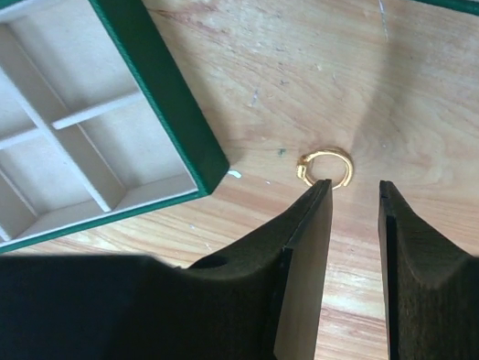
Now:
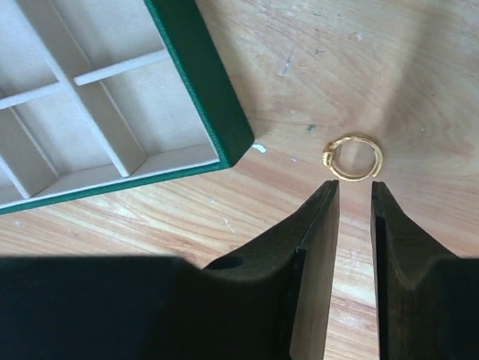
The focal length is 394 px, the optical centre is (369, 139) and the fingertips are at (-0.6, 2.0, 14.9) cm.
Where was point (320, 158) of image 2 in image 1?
[294, 174]
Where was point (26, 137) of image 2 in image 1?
[3, 182]
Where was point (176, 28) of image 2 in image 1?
[149, 70]
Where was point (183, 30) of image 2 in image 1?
[155, 71]
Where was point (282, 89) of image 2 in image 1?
[253, 118]
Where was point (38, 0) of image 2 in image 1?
[13, 52]
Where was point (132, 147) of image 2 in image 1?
[111, 183]
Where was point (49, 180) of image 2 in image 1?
[29, 220]
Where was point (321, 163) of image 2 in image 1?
[295, 180]
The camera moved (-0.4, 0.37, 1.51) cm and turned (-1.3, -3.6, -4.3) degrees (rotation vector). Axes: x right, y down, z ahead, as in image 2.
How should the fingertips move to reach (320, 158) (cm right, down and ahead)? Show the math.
Match in image 1: (294, 174)
Lens distortion: small
Corrected for the turn = (294, 174) rotated by (1.3, 3.6, 4.3) degrees = (317, 160)
Disparity in x = 317 - 320 = -3 px, too small to triangulate
Estimated depth ≈ 16.8 cm
Right of the camera = (x - centre x) * depth / focal length = (320 - 369) * 16.8 / 394 = -2.1 cm
Down from the camera = (y - centre y) * depth / focal length = (158 - 139) * 16.8 / 394 = 0.8 cm
Offset = (right, down, depth) - fingertips = (-2.1, 0.8, 16.8) - (-0.6, 2.0, 14.9) = (-1.5, -1.2, 1.9) cm
Between the fingers? no
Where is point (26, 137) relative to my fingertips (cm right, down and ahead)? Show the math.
Match in image 1: (3, 182)
Lens distortion: small
Corrected for the turn = (3, 182) rotated by (1.3, 3.6, 4.3) degrees = (45, 146)
Disparity in x = 45 - 26 = 19 px
Pixels from centre = 45 - 369 = -324 px
Depth = (focal length * move right - pixels from centre * move ahead) / disparity = (394 * (-0.4) - (-324) * 1.51) / 19 = (-157.6 - (-489.24)) / 19 = 331.64 / 19 = 17.5 cm
Right of the camera ≈ -15.5 cm
Down from the camera ≈ -0.1 cm
Offset = (right, down, depth) - fingertips = (-15.5, -0.1, 17.5) - (-0.6, 2.0, 14.9) = (-14.9, -2.1, 2.6) cm
Between the fingers? no
